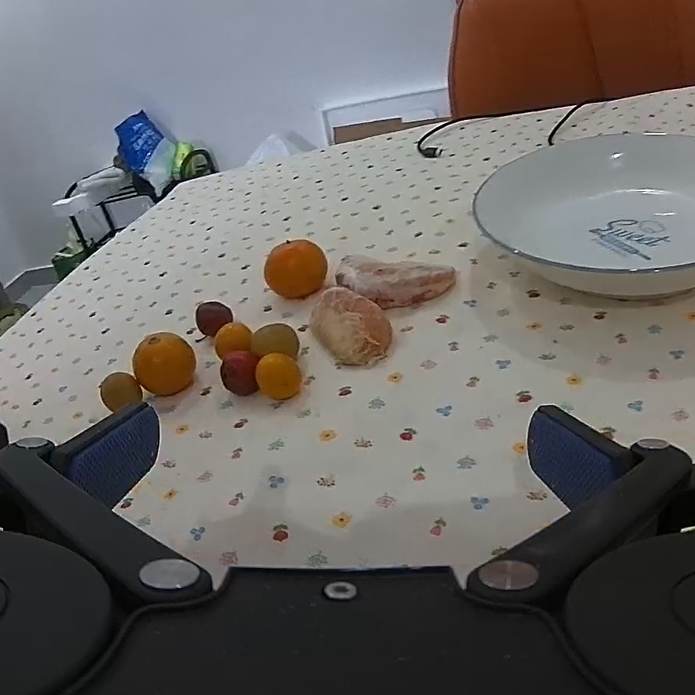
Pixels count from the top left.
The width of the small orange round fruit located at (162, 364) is 3.8 cm.
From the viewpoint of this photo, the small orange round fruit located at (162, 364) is 32.2 cm away.
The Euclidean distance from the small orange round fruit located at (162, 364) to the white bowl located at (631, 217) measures 31.8 cm.
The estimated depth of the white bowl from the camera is 36.0 cm.
